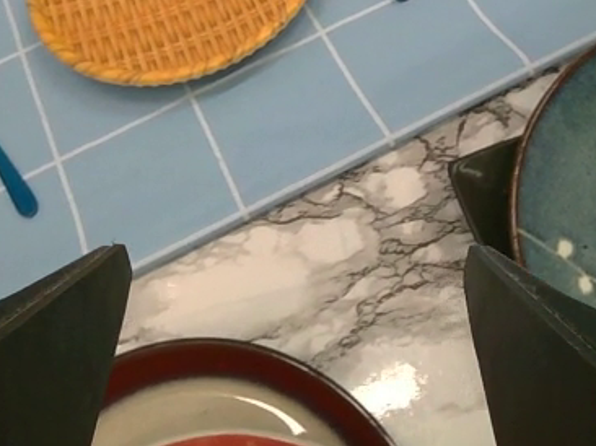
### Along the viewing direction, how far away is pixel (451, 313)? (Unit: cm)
29.4

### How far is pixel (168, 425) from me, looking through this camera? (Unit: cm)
28.9

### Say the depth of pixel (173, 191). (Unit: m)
0.335

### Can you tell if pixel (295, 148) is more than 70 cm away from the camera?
no

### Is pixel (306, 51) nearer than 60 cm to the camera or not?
yes

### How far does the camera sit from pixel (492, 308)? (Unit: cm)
12.7

